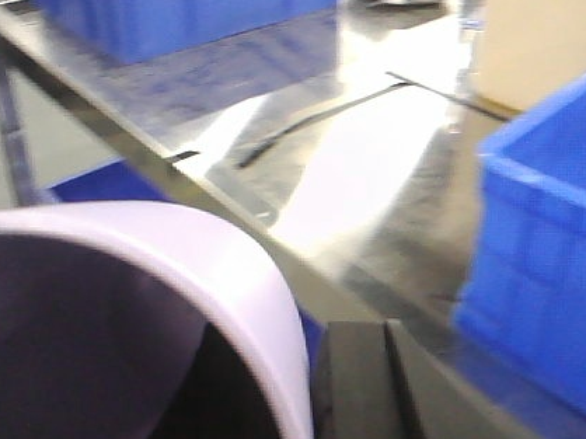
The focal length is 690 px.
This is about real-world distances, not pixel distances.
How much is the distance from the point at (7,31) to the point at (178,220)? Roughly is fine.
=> 42 in
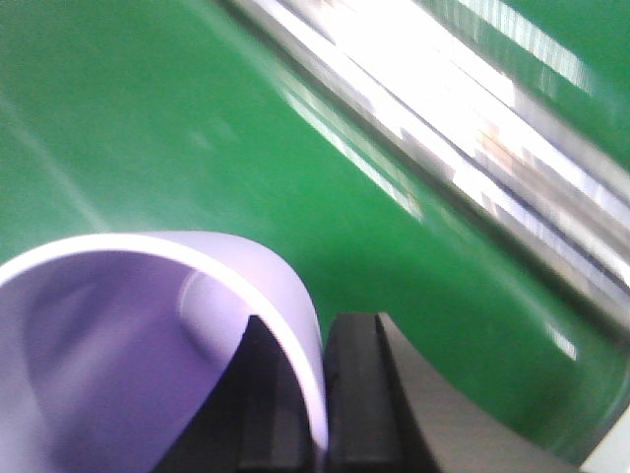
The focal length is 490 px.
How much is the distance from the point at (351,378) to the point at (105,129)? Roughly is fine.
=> 9 in
